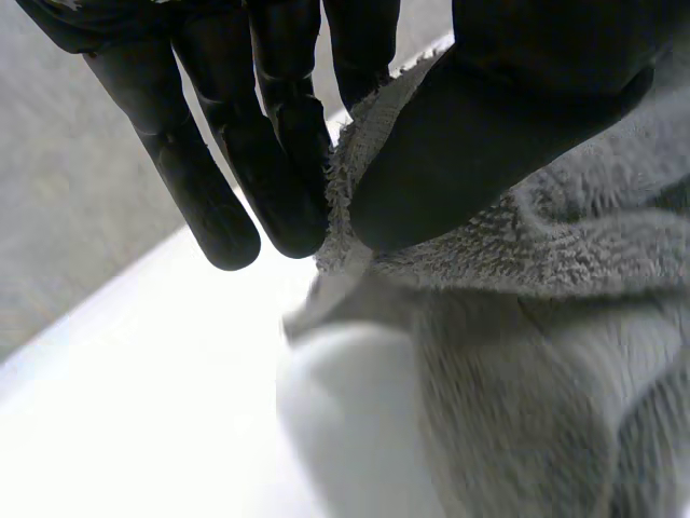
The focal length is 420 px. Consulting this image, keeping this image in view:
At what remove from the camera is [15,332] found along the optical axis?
0.586m

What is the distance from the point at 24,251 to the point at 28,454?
30.1cm

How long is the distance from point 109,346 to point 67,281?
0.644ft

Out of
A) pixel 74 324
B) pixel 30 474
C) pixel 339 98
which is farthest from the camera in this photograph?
pixel 339 98

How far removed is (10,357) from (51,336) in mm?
75

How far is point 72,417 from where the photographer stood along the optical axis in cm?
39.4

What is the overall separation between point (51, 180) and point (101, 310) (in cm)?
18.4

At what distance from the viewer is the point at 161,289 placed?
523 millimetres

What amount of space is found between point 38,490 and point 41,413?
0.377ft

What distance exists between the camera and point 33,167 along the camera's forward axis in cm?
54.2

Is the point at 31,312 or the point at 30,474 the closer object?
the point at 30,474

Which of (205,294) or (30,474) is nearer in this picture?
(30,474)

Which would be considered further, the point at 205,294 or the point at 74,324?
the point at 74,324

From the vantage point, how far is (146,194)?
61.0 cm

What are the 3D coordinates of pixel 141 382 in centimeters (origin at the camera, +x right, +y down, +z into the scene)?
(-18.9, 11.1, 38.9)

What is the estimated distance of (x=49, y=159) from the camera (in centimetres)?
54.6

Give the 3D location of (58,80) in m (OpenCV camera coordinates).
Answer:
(-0.361, -0.229, 0.527)

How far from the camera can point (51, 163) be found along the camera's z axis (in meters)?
0.549

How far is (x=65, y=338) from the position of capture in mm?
543

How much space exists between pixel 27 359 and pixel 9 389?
0.174 feet

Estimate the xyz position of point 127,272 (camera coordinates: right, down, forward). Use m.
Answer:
(-0.318, 0.014, 0.614)

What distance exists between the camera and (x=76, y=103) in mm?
542

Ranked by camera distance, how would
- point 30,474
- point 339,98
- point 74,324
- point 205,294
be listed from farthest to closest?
1. point 339,98
2. point 74,324
3. point 205,294
4. point 30,474
